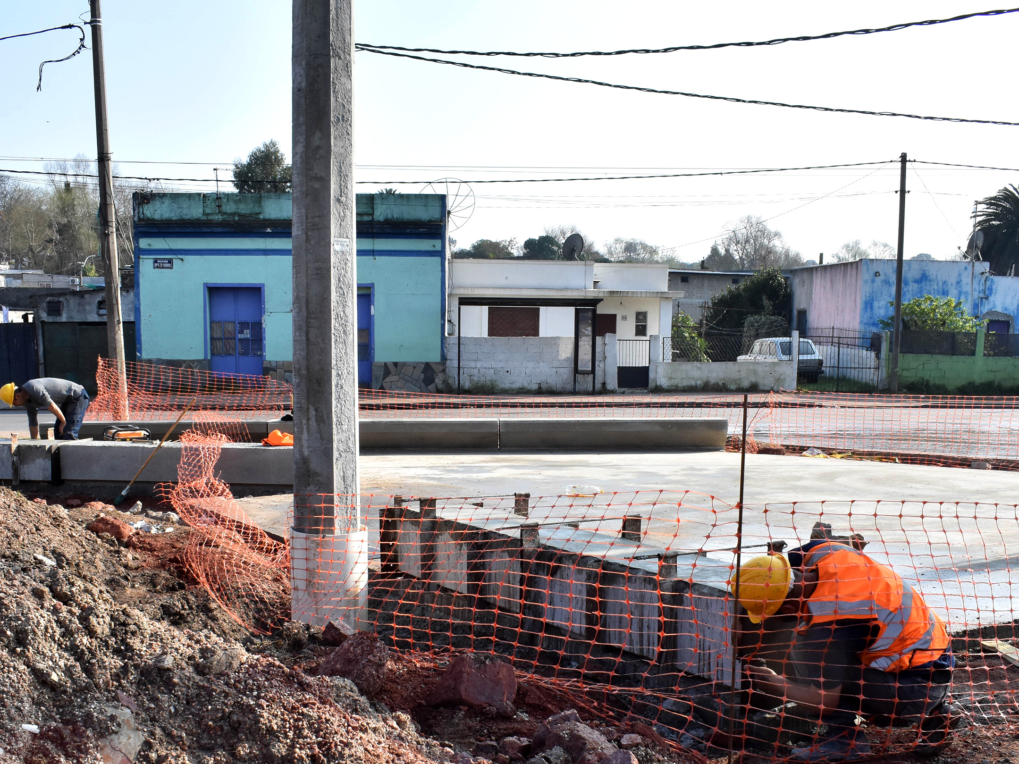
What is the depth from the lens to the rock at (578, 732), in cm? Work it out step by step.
Edge pixels: (533, 751), (604, 735)
Actual size across the view ≈ 31.7 cm
Apparent size = √((604 − 533)² + (751 − 735)²) = 73 px
Focal length ≈ 960 px
Depth = focal length × actual size ÷ apparent size = 960 × 31.7 ÷ 73 = 416.9 cm
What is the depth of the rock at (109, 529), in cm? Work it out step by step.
Edge pixels: (93, 520), (132, 536)
Actual size across the view ≈ 33.0 cm
Apparent size = √((132 − 93)² + (536 − 520)²) = 42 px
Depth = focal length × actual size ÷ apparent size = 960 × 33.0 ÷ 42 = 754.3 cm
